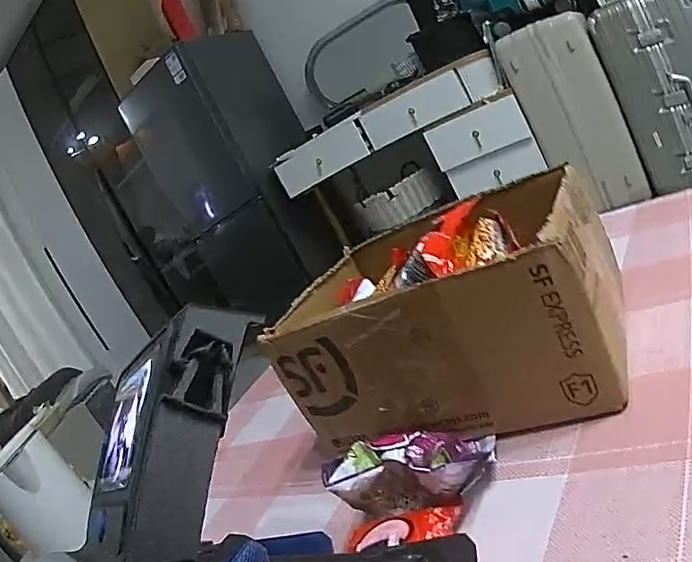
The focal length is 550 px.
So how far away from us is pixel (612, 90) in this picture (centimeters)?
It's 196.1 centimeters away.
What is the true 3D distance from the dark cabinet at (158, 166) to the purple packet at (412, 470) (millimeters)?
It's about 2870 millimeters.
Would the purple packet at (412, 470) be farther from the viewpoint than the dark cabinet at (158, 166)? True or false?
False.
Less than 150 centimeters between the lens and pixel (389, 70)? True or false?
False.
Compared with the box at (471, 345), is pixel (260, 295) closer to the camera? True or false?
False.
